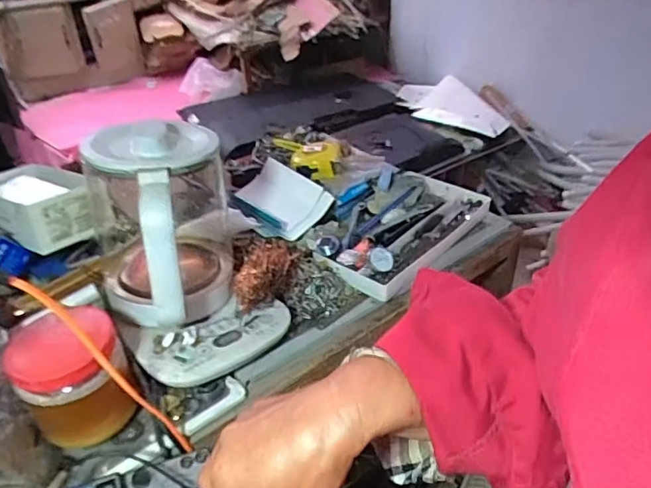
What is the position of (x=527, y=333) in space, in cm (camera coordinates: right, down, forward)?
(13.0, 5.7, 33.9)

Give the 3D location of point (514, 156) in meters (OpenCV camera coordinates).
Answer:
(0.775, -0.361, 2.172)

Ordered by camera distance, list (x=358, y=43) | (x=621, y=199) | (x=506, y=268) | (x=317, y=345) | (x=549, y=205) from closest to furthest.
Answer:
(x=621, y=199) < (x=317, y=345) < (x=506, y=268) < (x=549, y=205) < (x=358, y=43)

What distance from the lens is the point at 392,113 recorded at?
2.122 meters

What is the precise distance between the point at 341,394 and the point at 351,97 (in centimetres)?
193.5

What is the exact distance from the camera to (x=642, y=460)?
0.605ft

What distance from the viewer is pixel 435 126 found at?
79.94 inches

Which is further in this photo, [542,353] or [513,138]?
[513,138]

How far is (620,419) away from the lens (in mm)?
196

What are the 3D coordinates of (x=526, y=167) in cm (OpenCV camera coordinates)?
(81.2, -31.0, 213.9)

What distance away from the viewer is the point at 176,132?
56.8 centimetres

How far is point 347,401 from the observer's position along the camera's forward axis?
0.318 meters

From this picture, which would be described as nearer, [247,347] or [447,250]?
[247,347]

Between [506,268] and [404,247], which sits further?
[506,268]

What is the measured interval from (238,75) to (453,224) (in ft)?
5.473

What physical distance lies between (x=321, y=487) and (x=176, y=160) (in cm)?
32.8

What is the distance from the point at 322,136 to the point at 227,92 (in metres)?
1.456

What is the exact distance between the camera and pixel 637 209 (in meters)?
0.227

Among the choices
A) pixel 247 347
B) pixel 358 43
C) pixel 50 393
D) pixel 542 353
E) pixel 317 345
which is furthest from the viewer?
pixel 358 43

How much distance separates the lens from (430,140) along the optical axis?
1.927 m

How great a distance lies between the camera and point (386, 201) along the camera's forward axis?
0.781 metres

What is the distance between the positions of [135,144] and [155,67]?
2203 millimetres

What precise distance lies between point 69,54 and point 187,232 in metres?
2.059
